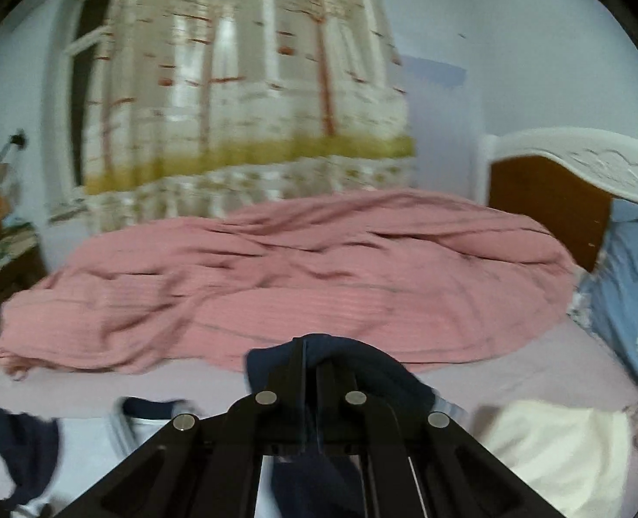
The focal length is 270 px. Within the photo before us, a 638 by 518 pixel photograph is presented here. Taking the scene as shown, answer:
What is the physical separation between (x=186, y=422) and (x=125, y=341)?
0.52m

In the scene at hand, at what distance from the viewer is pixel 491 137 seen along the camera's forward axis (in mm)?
963

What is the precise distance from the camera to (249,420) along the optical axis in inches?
2.61

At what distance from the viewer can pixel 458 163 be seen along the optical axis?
42.78 inches

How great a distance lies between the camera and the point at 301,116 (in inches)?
33.36

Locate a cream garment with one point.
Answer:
[561,452]

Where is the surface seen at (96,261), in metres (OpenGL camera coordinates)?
(-0.567, 0.004, -0.507)

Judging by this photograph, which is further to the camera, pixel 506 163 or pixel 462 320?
pixel 506 163

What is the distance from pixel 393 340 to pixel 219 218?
52.7cm

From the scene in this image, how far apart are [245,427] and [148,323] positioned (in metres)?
0.53

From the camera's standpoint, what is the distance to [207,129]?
0.85m

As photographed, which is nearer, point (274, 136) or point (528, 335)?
point (528, 335)

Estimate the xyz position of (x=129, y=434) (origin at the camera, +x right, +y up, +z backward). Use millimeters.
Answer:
(-302, -276, -272)

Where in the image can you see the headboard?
(570,179)

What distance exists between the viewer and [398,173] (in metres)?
0.94

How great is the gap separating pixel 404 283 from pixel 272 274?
0.27 metres

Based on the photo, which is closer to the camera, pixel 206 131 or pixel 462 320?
pixel 462 320

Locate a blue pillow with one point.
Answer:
(626,287)

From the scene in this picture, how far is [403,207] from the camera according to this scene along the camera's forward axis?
616 millimetres

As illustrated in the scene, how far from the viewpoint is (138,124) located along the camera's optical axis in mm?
719
